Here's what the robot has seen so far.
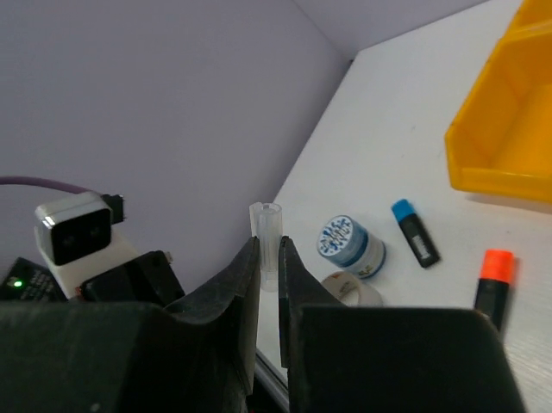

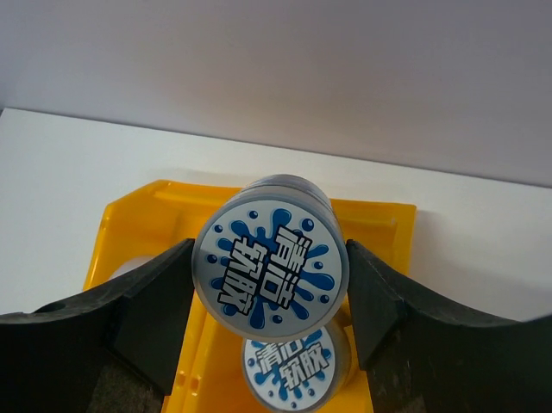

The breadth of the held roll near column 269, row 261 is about 61 millimetres.
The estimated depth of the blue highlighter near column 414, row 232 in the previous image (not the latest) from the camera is 420 millimetres.
